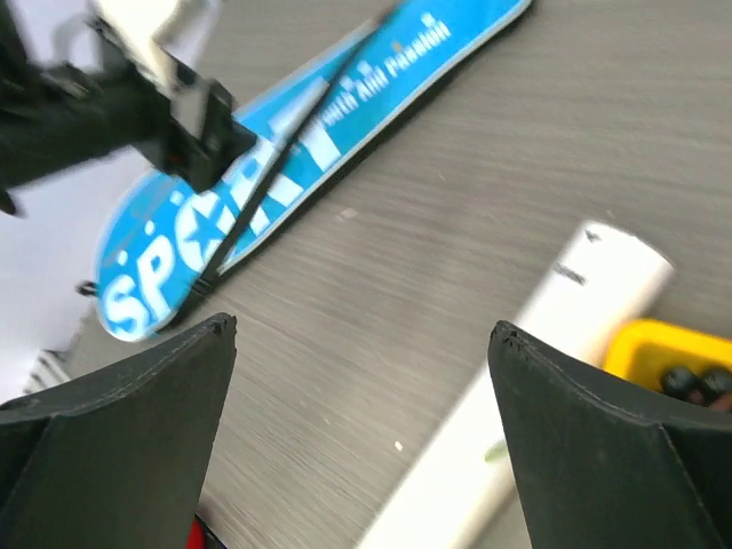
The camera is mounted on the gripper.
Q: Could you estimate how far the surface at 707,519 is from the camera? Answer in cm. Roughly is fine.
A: Approximately 6 cm.
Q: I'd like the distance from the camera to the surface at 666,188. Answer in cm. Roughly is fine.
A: Approximately 33 cm.
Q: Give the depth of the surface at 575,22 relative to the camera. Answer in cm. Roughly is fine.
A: Approximately 40 cm.
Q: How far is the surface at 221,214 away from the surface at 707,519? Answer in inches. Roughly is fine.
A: Approximately 22 in.
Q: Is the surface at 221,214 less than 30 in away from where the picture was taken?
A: Yes.
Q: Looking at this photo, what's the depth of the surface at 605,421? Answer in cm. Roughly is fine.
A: Approximately 8 cm.
